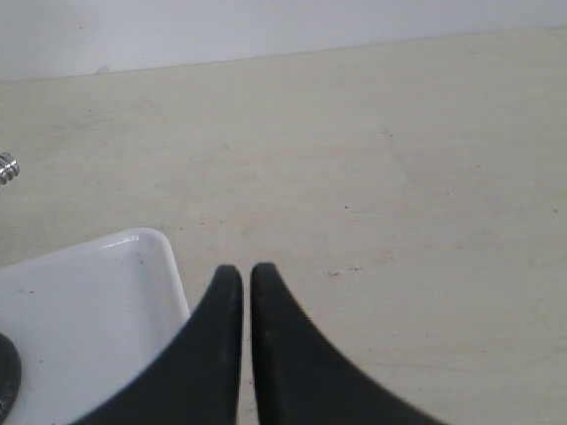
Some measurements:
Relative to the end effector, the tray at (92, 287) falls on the left.
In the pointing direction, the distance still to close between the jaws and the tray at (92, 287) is 0.208 metres.
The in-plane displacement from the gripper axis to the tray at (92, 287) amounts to 0.114 metres left and 0.136 metres down.
